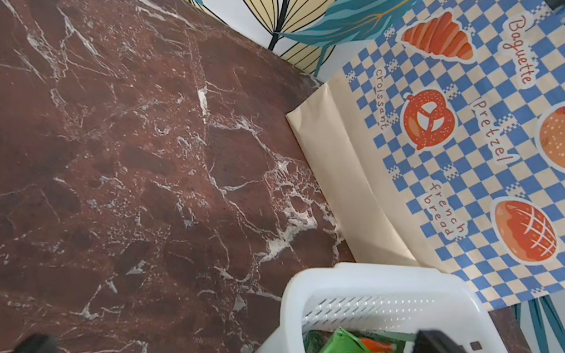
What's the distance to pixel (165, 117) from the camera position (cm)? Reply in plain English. Measured from the camera, pixel (165, 117) is 34.9 centimeters away.
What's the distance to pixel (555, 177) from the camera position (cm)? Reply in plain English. Measured from the camera, pixel (555, 177) is 32.8 centimeters away.
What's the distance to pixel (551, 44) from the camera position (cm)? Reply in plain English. Measured from the camera, pixel (551, 44) is 31.9 centimeters away.
